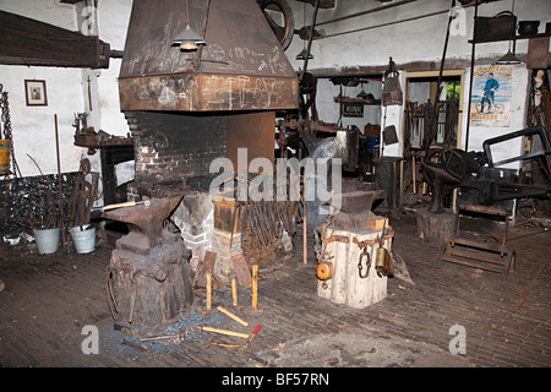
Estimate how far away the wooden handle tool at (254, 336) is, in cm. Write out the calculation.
Edges: (260, 324), (247, 345)
True size across the view ~ 23.4 cm
Size in the image = sqrt((260 - 247)**2 + (345 - 324)**2) = 25 px
Focal length ~ 430 px
Distance = focal length * true size / size in the image = 430 * 23.4 / 25 = 402.5 cm
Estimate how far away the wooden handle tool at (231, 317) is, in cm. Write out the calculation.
Edges: (216, 306), (248, 326)
True size across the view ~ 38.4 cm
Size in the image = sqrt((248 - 216)**2 + (326 - 306)**2) = 38 px
Distance = focal length * true size / size in the image = 430 * 38.4 / 38 = 434.5 cm
